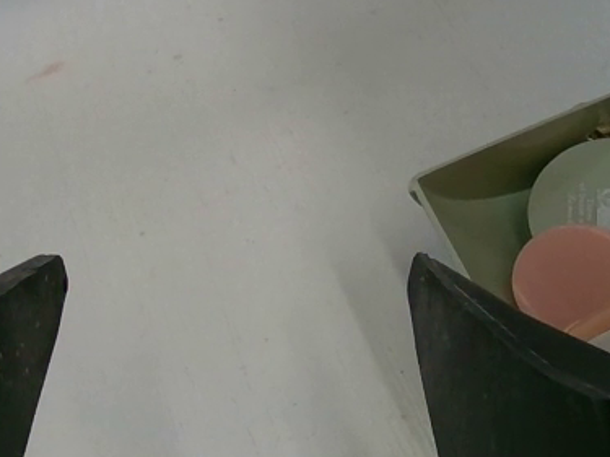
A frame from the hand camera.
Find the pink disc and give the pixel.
(575, 272)
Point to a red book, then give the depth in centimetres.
can't see any red book
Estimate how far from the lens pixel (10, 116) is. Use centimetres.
47.3
